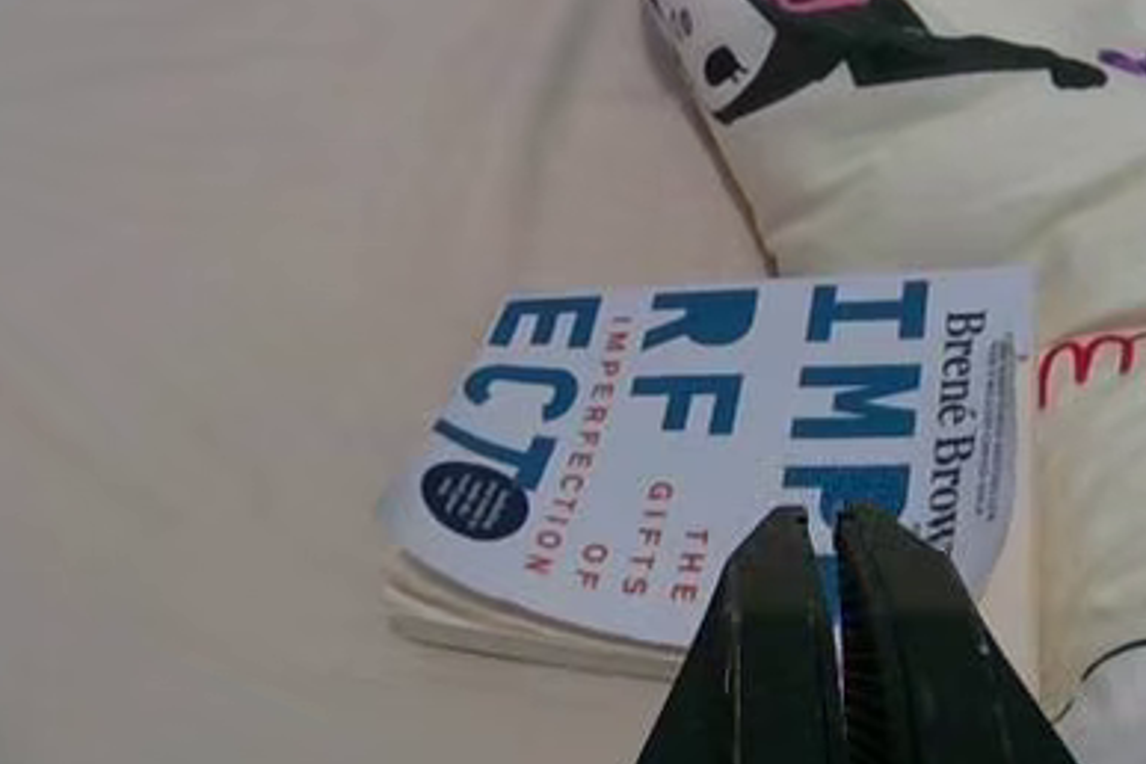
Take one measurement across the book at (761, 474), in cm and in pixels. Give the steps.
True size ~ 19.0 cm
Edges: (386, 496), (1022, 460)
Size in pixels = sqrt((1022 - 386)**2 + (496 - 460)**2) = 637 px
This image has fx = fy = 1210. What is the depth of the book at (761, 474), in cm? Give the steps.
Distance from the camera = focal length * true size / size in pixels = 1210 * 19.0 / 637 = 36.1 cm
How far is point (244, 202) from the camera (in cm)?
48.6
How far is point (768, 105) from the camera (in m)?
0.45
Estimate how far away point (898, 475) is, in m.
0.36
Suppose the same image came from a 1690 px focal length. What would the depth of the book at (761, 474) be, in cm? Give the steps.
Distance from the camera = focal length * true size / size in pixels = 1690 * 19.0 / 637 = 50.4 cm
